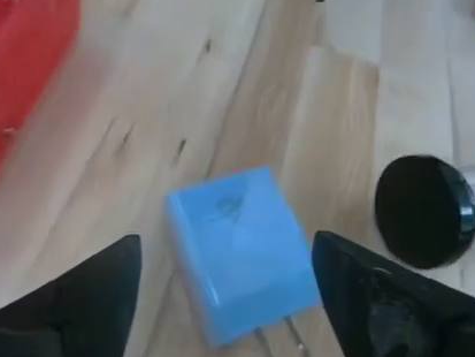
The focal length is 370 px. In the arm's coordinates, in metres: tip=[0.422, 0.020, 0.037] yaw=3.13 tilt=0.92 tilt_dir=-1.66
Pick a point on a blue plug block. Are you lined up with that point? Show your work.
Blue plug block: at (238, 252)
Spot straight below the gripper: (217, 284)
Error right in the image ≈ 0.008 m
Error up in the image ≈ 0.013 m
Image right, in the arm's axes = (cos(yaw), sin(yaw)) = (cos(3.13), sin(3.13)) = (-1.000, 0.012)
Image up, in the arm's axes = (-sin(yaw), cos(yaw)) = (-0.012, -1.000)
Move = error right × image right + error up × image up = 0.008 × (-1.000, 0.012) + 0.013 × (-0.012, -1.000) = (-0.008, -0.013) m
Target = tip + move = (0.422, 0.020) + (-0.008, -0.013) = (0.414, 0.007) m
Distance to move = √((-0.008)² + (-0.013)²) = 0.015 m
Lined up (within 0.02 m)? 0.015 < 0.02, so yes
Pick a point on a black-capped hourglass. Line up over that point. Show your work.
Black-capped hourglass: at (472, 204)
Spot straight below the gripper: (217, 284)
Error right in the image ≈ 0.089 m
Error up in the image ≈ 0.023 m
Image right, in the arm's axes = (cos(yaw), sin(yaw)) = (cos(3.13), sin(3.13)) = (-1.000, 0.012)
Image up, in the arm's axes = (-sin(yaw), cos(yaw)) = (-0.012, -1.000)
Move = error right × image right + error up × image up = 0.089 × (-1.000, 0.012) + 0.023 × (-0.012, -1.000) = (-0.089, -0.022) m
Target = tip + move = (0.422, 0.020) + (-0.089, -0.022) = (0.333, -0.002) m
Distance to move = √((-0.089)² + (-0.022)²) = 0.092 m
Lined up before the move (within 0.02 m)? 0.092 ≥ 0.02, so no
